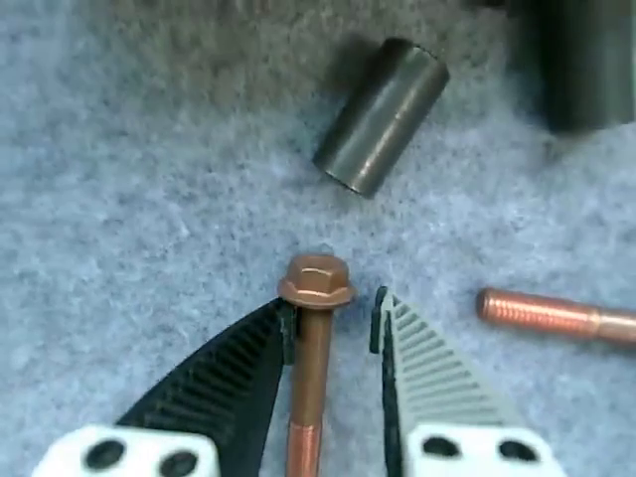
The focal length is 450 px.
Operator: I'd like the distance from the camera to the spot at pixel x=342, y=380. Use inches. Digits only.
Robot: 5.2
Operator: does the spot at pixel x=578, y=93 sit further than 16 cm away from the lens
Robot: No
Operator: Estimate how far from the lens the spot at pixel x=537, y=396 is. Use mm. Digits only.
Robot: 133
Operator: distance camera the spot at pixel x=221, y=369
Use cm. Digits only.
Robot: 9.6
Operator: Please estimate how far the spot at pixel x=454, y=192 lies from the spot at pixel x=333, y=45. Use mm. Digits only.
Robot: 48
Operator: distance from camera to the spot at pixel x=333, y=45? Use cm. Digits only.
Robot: 10.9
